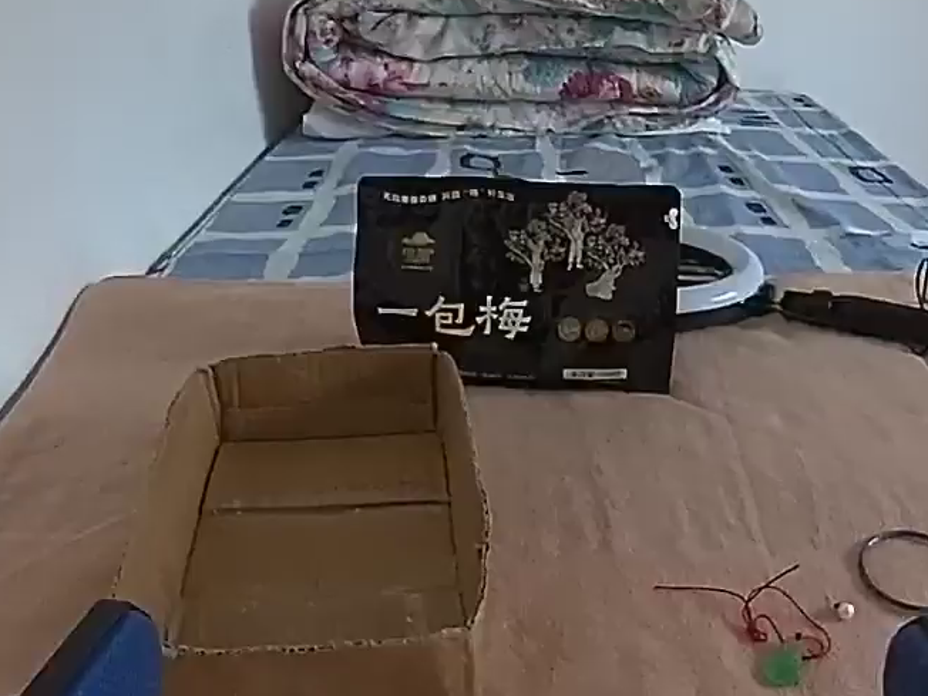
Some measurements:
* **the black snack bag span across (inches):** 5.8
* **est. length of the black snack bag (inches):** 9.1
* **closer to viewer the cardboard box at (x=308, y=555) vs the floral quilt:** cardboard box
